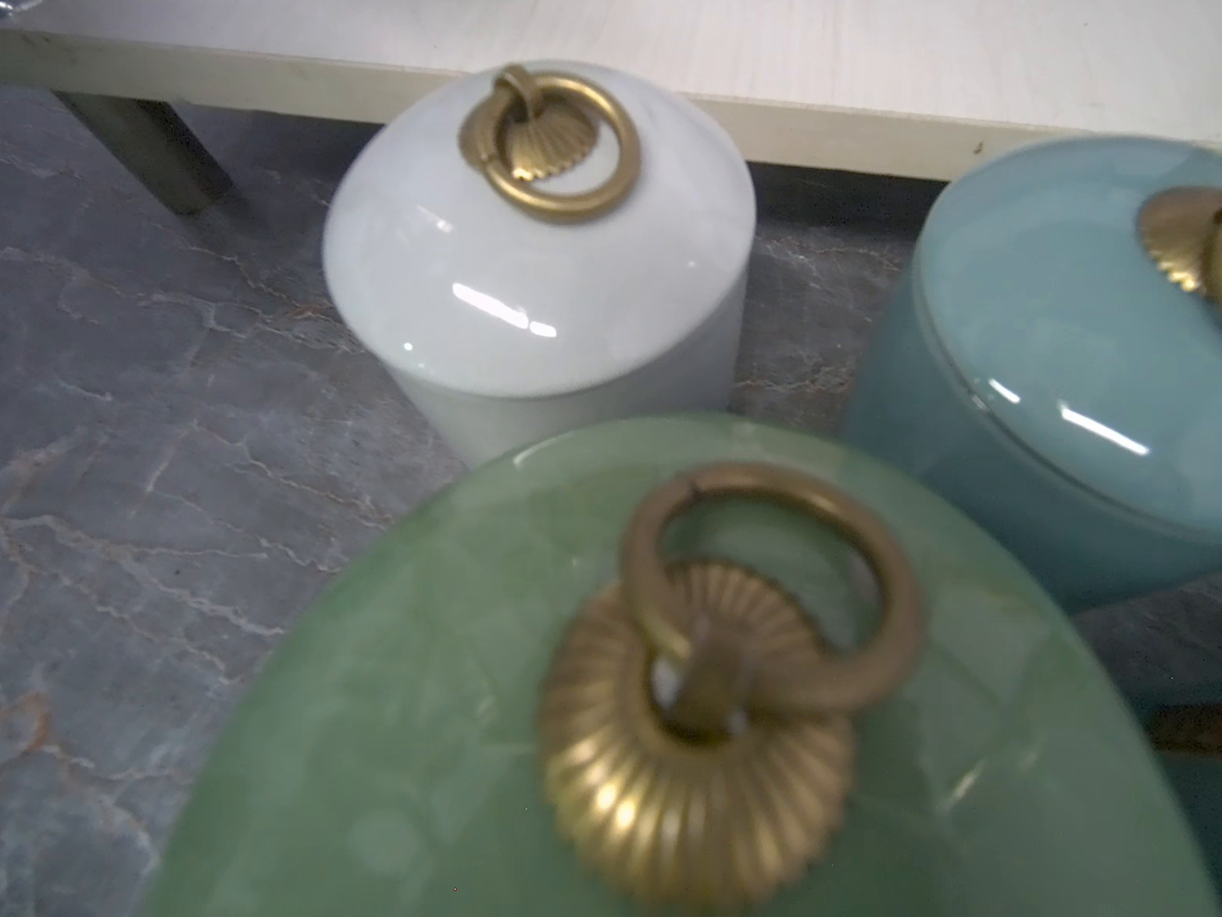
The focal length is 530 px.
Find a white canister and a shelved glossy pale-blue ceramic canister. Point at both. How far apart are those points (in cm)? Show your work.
White canister: pixel (538, 238), depth ≈ 7.5 cm
Shelved glossy pale-blue ceramic canister: pixel (1142, 371), depth ≈ 7.1 cm
Gap in the image plane ≈ 8.5 cm
Depth gap = 7.5 - 7.1 = 0.4 cm
Straight-line distance = √(gap in the image plane² + depth gap²) = √(8.5² + 0.4²) = 8.5 cm
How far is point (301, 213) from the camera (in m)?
0.20
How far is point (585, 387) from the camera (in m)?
0.08
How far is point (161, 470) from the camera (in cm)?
15.6
